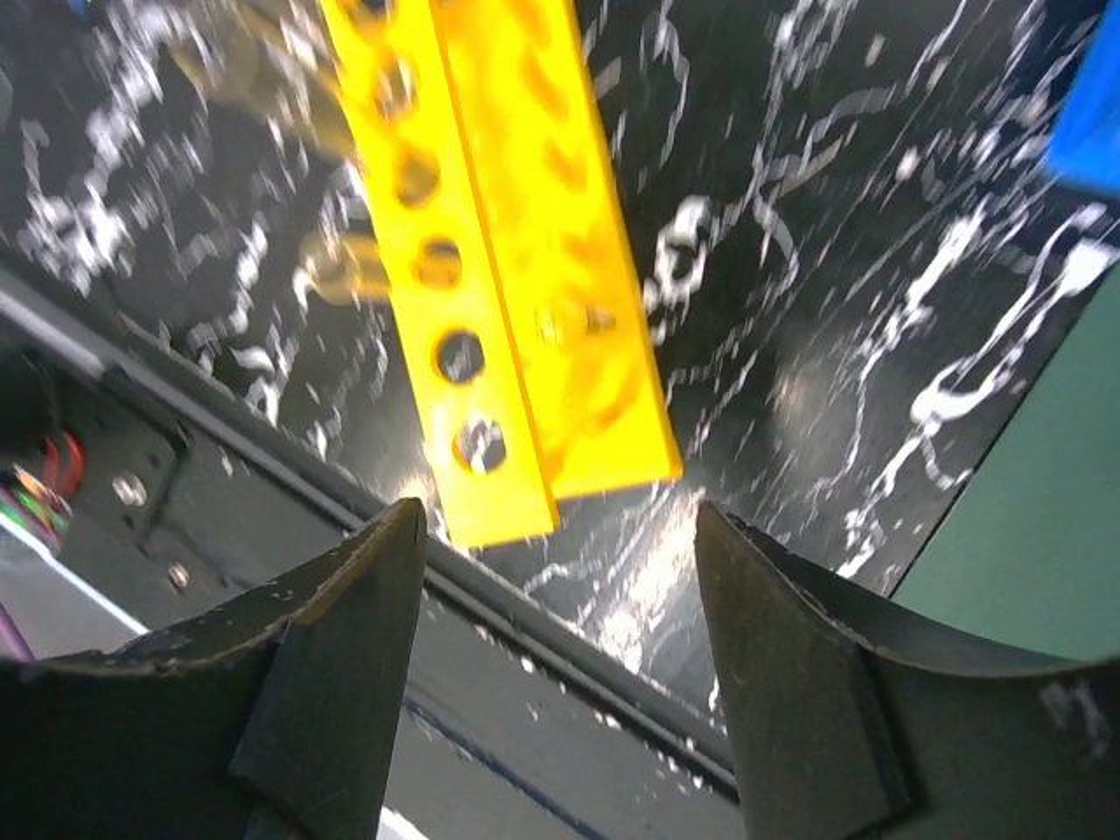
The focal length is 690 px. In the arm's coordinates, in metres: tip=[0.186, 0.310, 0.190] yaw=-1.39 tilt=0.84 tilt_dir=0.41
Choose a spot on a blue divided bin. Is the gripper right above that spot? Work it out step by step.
Blue divided bin: at (1082, 156)
Spot straight below the gripper: (653, 449)
Gap right in the image ≈ 0.160 m
Gap up in the image ≈ 0.111 m
Image right, in the arm's axes = (cos(yaw), sin(yaw)) = (cos(-1.39), sin(-1.39)) = (0.180, -0.984)
Image up, in the arm's axes = (-sin(yaw), cos(yaw)) = (0.984, 0.180)
Move = gap right · image right + gap up · image up = 0.160 · (0.180, -0.984) + 0.111 · (0.984, 0.180) = (0.138, -0.137) m
New position = tip + move = (0.186, 0.310) + (0.138, -0.137) = (0.324, 0.173) m
Length of the move = √(0.138² + (-0.137)²) = 0.194 m
Lined up (within 0.02 m)? 0.194 ≥ 0.02, so no
